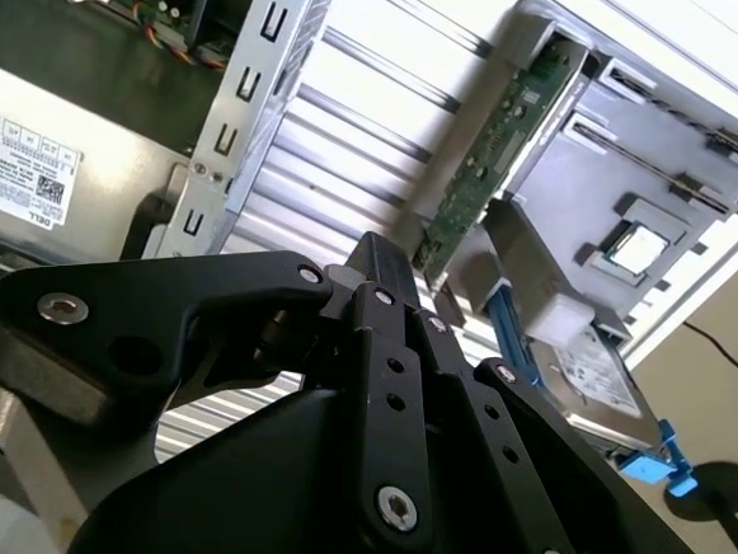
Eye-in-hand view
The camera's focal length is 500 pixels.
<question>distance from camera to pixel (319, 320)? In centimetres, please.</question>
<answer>10.7 centimetres</answer>
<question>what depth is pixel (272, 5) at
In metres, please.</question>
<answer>0.159 metres</answer>
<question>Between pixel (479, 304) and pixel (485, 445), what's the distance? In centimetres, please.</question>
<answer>30.1 centimetres</answer>
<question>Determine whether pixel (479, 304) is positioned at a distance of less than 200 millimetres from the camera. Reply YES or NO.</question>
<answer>NO</answer>
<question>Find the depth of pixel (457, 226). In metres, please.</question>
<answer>0.310 metres</answer>
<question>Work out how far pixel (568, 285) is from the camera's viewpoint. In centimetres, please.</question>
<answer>26.8 centimetres</answer>
